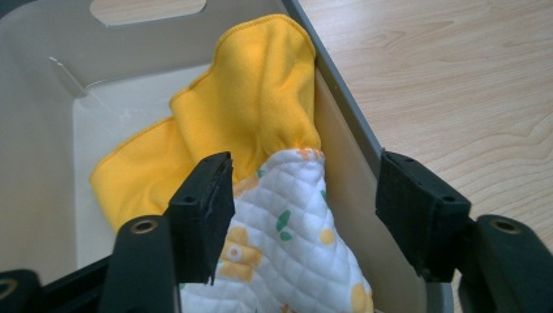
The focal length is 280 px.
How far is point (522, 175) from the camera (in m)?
0.246
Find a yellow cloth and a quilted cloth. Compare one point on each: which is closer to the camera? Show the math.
Yellow cloth: at (243, 110), depth ≈ 15.1 cm
Quilted cloth: at (288, 270), depth ≈ 12.9 cm
Compare the depths: 12.9 < 15.1
Answer: quilted cloth
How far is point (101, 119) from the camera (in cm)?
23.4
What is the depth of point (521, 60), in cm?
31.6
